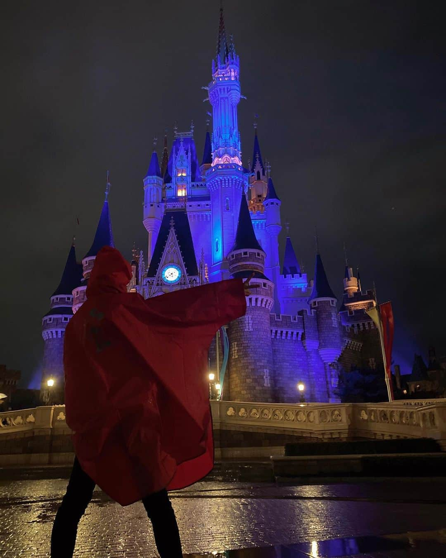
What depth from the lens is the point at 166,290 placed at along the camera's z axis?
34.8 meters

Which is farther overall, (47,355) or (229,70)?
(229,70)

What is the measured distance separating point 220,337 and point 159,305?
27621 mm

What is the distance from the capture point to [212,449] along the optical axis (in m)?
2.99

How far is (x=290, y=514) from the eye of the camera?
4305mm

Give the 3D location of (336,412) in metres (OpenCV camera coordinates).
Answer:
(3.41, 4.00, 13.23)

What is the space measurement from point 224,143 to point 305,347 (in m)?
20.8

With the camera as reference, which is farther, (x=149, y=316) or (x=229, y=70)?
(x=229, y=70)

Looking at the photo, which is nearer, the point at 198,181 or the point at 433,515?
the point at 433,515

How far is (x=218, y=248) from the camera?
39594 mm

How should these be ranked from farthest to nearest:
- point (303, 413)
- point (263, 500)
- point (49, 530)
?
point (303, 413)
point (263, 500)
point (49, 530)

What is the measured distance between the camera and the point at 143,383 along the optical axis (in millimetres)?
2604

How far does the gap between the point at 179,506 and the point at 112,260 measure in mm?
3403

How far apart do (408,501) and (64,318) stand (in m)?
36.5

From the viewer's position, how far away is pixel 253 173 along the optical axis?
168 ft

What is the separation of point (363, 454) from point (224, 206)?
110 ft

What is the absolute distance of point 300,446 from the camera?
8.89 metres

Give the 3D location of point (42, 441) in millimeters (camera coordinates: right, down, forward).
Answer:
(-5549, 4978, 13578)

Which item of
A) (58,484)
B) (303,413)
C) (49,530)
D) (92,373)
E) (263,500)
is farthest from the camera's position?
(303,413)

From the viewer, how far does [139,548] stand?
10.6ft

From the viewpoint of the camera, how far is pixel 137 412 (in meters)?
2.49

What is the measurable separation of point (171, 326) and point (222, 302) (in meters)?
0.38

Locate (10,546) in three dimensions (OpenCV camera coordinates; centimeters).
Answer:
(-164, 206, 340)
